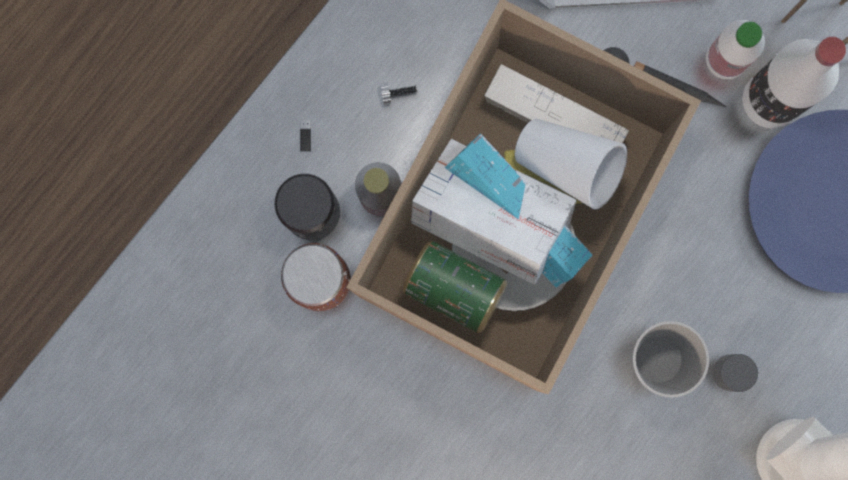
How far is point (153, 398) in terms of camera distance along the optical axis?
1.90m

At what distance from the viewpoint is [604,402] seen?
6.194 ft

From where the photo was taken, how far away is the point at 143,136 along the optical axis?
257.4 centimetres

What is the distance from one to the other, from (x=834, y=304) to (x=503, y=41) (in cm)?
54.3

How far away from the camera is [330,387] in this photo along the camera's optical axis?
6.216 feet

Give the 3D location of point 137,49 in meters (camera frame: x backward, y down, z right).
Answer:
(-2.587, -0.334, -0.503)

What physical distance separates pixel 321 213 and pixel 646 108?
0.42m

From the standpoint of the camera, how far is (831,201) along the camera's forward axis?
1.90 metres

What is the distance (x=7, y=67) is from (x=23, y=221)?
27.4 cm

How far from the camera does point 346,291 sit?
1869mm

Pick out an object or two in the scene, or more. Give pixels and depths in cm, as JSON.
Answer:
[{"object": "bottle", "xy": [793, 81], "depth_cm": 170.8}, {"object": "cup", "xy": [671, 359], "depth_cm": 188.7}]

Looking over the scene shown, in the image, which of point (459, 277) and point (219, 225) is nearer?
point (459, 277)

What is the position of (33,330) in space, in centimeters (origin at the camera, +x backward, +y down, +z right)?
(-254.7, 15.6, -67.4)

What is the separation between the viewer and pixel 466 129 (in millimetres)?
1918

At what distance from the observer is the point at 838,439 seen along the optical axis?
1.66m

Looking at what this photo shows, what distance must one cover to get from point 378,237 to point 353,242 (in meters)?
0.22
